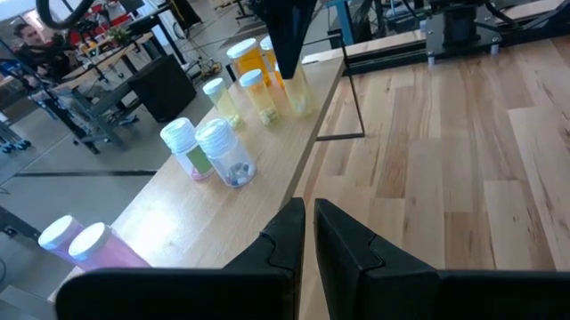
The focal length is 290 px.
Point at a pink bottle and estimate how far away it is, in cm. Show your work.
Location: (58, 235)
Edges: (57, 255), (75, 220)
Span in pixels = √((75 - 57)² + (255 - 220)²) = 39 px
Real span ≈ 2.8 cm
Depth = focal length · real span / span in pixels = 290 · 2.8 / 39 = 20.8 cm
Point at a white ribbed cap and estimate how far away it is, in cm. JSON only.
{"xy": [90, 241], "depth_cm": 18.7}
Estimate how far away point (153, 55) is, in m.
3.427
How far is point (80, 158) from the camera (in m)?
3.227
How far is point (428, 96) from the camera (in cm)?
50.8
